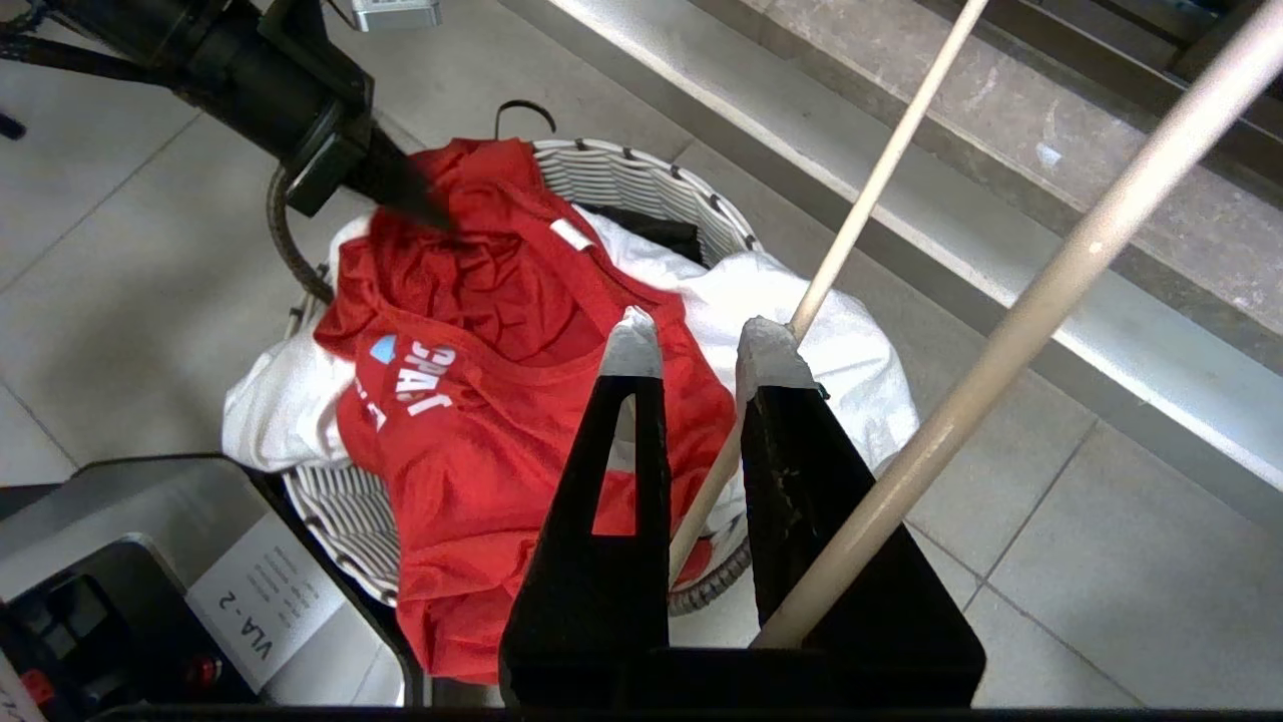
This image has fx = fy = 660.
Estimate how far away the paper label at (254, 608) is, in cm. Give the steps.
Physical span ~ 9.8 cm
Edges: (218, 644), (310, 556)
Apparent span = sqrt((310 - 218)**2 + (644 - 556)**2) = 127 px
Distance from the camera = focal length * physical span / apparent span = 660 * 9.8 / 127 = 50.9 cm
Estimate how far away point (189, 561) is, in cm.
52.5
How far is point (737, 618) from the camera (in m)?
0.715
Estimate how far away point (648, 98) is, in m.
0.854
